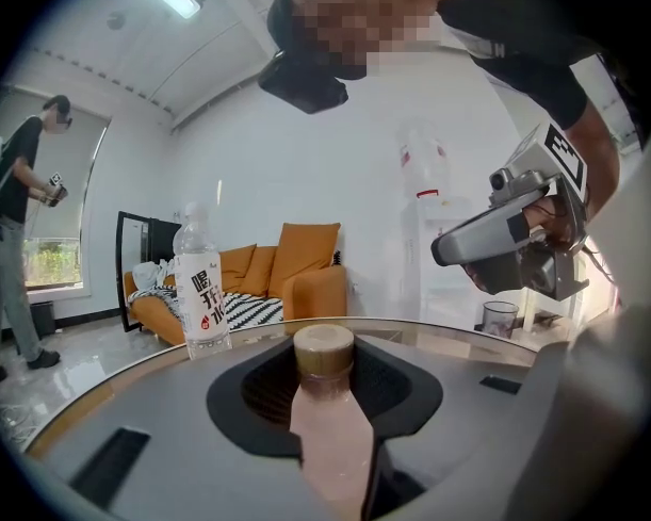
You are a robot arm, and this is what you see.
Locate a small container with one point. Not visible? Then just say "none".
(325, 357)

